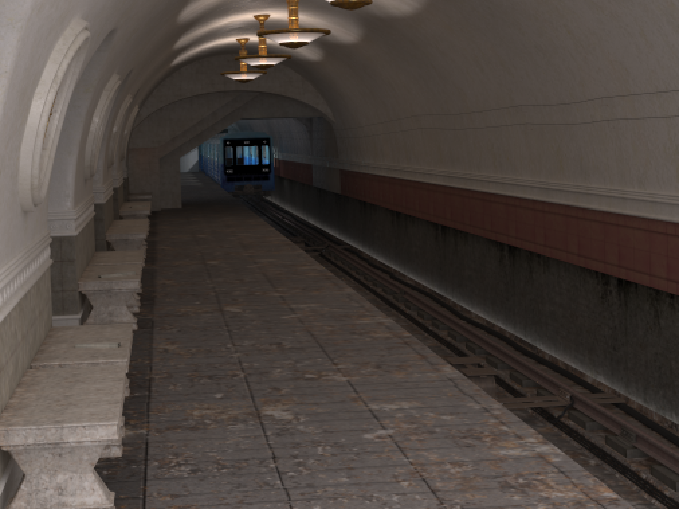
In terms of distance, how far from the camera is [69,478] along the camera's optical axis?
596cm

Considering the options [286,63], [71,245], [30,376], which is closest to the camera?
[30,376]

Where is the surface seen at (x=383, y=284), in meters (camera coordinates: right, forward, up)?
(0.81, 22.51, -0.54)

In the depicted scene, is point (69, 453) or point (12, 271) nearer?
point (69, 453)

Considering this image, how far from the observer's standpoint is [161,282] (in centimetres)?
1570

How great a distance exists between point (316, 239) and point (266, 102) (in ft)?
13.4

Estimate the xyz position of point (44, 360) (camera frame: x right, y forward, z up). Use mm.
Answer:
(-1878, 7557, -676)

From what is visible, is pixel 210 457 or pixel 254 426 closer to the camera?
pixel 210 457

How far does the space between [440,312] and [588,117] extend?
569cm

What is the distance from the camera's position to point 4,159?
19.8 ft

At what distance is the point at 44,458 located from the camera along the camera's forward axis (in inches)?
233

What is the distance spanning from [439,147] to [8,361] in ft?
46.7

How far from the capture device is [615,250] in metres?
12.7

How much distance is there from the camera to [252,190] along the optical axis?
4768 centimetres

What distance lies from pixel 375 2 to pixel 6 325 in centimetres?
1135

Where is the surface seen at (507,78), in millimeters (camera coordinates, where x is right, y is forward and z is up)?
(2117, 15010, 2217)

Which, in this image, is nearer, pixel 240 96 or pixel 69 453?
pixel 69 453

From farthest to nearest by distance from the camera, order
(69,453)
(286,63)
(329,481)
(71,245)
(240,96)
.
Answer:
(240,96) > (286,63) > (71,245) > (329,481) > (69,453)

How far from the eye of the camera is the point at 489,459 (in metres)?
6.95

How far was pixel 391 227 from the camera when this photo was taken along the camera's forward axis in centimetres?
2541

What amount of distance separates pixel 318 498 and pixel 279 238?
51.8 feet

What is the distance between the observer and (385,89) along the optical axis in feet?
73.6

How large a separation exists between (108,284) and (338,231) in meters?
21.3
